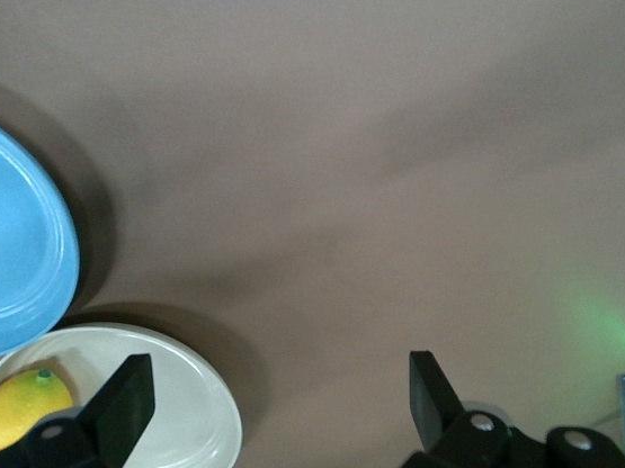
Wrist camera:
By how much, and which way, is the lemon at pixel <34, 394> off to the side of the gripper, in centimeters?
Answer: 18.6 left
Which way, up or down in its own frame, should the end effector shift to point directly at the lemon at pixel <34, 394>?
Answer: down
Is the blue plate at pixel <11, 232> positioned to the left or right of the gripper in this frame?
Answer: left
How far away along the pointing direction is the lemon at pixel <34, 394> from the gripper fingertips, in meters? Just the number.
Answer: 0.137
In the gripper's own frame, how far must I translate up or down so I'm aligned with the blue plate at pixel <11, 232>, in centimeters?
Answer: 2.7 up
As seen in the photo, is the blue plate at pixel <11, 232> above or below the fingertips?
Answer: above
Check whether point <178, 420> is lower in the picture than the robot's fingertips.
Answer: yes
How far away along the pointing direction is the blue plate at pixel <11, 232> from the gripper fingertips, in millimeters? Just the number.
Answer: 113
